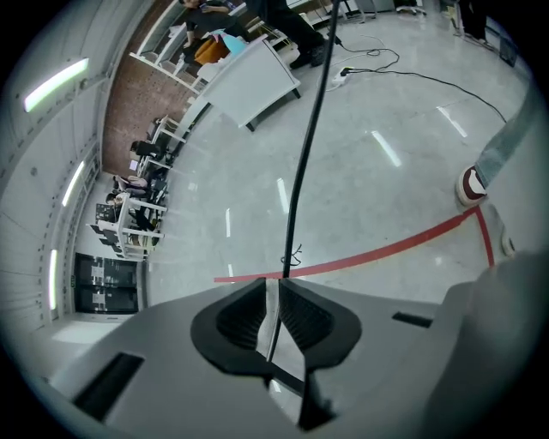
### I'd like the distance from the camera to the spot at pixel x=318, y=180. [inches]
Roughly 18.9 inches

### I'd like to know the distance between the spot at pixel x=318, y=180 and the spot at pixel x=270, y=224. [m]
Roughly 0.272 metres

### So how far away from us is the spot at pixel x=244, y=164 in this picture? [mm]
Roughly 791 millimetres

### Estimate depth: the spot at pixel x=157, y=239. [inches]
Roughly 81.8 inches

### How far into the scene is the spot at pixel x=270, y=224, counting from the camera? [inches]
Roughly 22.4 inches

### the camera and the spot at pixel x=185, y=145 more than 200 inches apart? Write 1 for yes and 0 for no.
0

